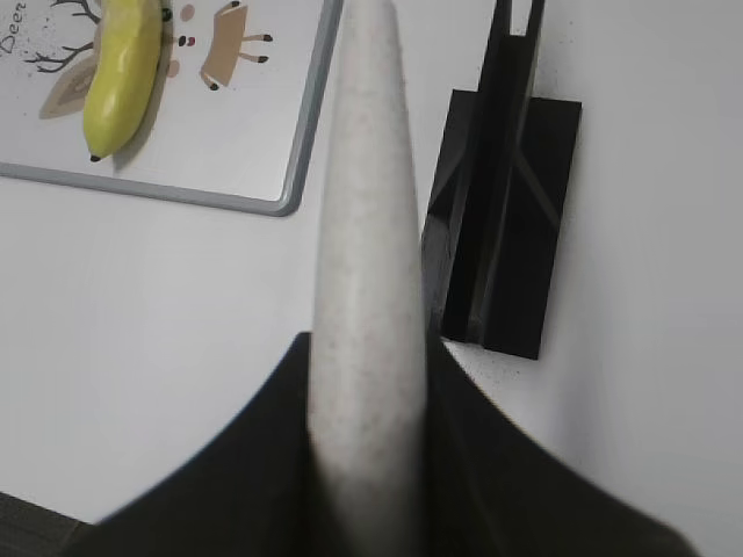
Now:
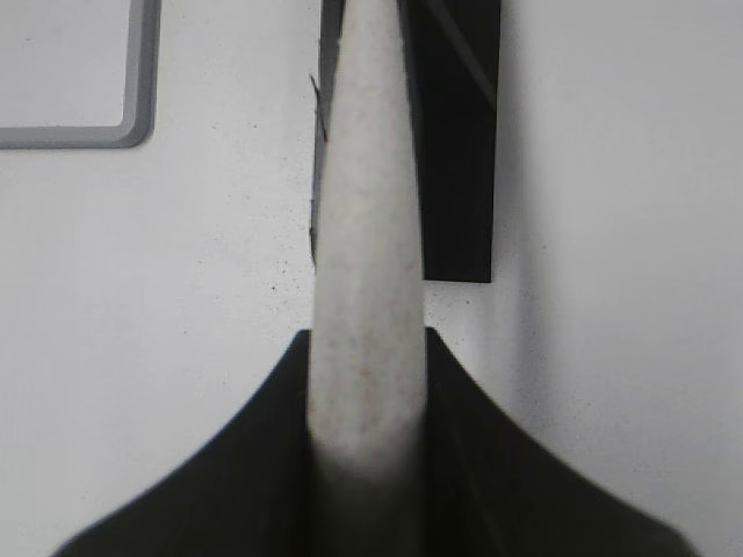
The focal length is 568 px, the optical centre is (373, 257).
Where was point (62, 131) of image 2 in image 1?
[235, 199]
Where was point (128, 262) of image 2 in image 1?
[265, 300]
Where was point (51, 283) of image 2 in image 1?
[207, 307]
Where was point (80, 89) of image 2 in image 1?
[253, 170]
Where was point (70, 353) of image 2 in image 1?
[212, 361]
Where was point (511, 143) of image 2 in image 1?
[567, 256]
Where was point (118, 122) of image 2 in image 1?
[277, 198]
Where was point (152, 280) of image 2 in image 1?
[281, 316]
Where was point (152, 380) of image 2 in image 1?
hidden
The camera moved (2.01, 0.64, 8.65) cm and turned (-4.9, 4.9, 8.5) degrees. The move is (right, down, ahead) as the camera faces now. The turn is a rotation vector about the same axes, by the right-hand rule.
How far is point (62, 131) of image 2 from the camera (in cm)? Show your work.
Match in image 1: (235, 199)
Lens distortion: small
With the camera's turn undone = (235, 199) rotated by (4.9, -4.9, -8.5) degrees = (170, 173)
Shift in x = 170 - 62 = 108 px
Pixels from centre = 170 - 373 = -203 px
Depth = (focal length · move right - pixels from centre · move ahead) / shift = (568 · 2.01 - (-203) · 8.65) / 108 = (1141.68 - (-1755.95)) / 108 = 2897.63 / 108 = 26.8 cm
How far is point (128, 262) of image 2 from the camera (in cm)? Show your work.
Match in image 1: (265, 300)
Lens distortion: small
With the camera's turn undone = (265, 300) rotated by (4.9, -4.9, -8.5) degrees = (219, 271)
Shift in x = 219 - 128 = 91 px
Pixels from centre = 219 - 373 = -154 px
Depth = (focal length · move right - pixels from centre · move ahead) / shift = (568 · 2.01 - (-154) · 8.65) / 91 = (1141.68 - (-1332.1)) / 91 = 2473.78 / 91 = 27.2 cm
